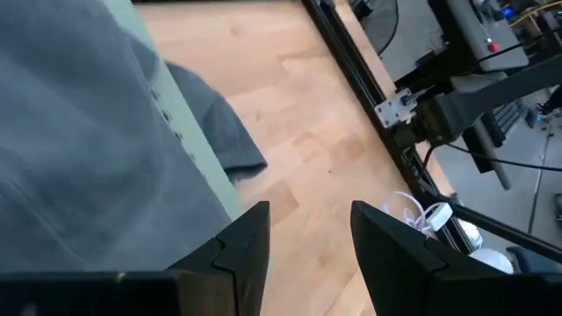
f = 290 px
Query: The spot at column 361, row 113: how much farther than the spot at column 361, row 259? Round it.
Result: 50 cm
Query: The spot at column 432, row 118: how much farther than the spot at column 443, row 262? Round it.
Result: 48 cm
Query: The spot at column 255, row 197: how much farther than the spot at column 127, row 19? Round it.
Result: 19 cm
